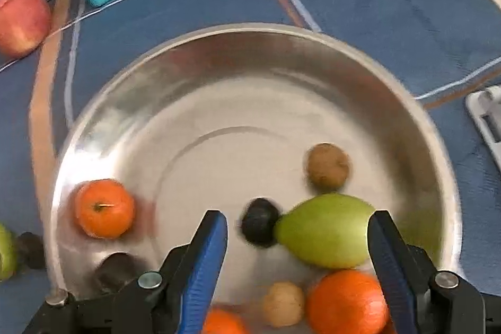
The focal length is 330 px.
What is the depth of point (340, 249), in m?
0.146
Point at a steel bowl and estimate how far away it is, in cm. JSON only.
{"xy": [215, 118], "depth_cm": 21.3}
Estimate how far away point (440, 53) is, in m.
0.230
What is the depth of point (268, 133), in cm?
20.8
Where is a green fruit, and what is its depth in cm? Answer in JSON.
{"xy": [324, 230], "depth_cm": 14.9}
